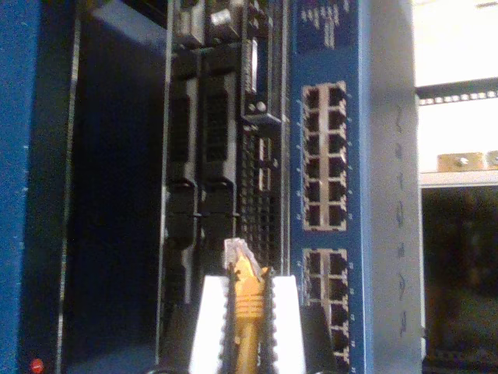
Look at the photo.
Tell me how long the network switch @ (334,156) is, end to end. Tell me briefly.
8.8 centimetres.
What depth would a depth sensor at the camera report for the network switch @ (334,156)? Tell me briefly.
Looks like 27.6 centimetres.
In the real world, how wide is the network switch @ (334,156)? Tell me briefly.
Just about 2.6 centimetres.
